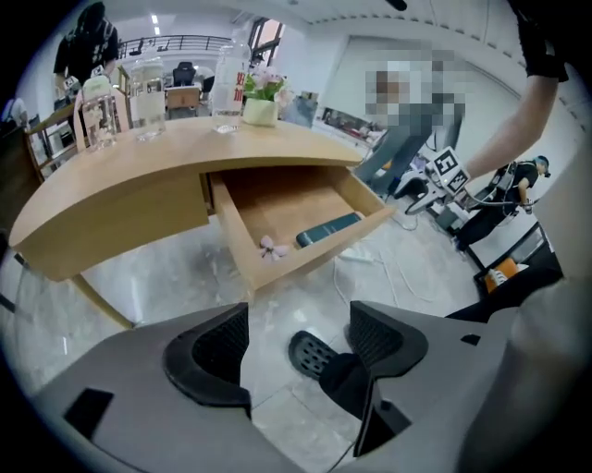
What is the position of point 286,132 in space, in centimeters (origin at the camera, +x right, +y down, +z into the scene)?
(-3.8, -29.6, 34.9)

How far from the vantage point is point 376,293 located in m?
0.597

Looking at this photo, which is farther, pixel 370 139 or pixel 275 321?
pixel 370 139

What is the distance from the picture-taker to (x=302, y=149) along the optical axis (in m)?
0.251

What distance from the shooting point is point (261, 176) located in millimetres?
319

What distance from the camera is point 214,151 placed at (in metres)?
0.159

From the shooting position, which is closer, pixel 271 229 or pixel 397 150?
pixel 271 229

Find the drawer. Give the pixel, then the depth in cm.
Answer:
(277,200), 28.7 cm

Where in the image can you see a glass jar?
(149, 87)

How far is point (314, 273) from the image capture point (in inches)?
23.31

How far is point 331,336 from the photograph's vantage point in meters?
0.432

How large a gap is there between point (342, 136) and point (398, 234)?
2331mm

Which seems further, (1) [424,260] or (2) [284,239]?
(1) [424,260]

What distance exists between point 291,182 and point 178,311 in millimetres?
554

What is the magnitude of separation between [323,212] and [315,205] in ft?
0.082

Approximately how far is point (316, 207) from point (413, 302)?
78.2cm

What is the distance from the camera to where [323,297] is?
530 mm

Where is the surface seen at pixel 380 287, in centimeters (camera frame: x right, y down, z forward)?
(40.7, 26.5, 62.1)

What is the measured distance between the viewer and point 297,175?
0.369m
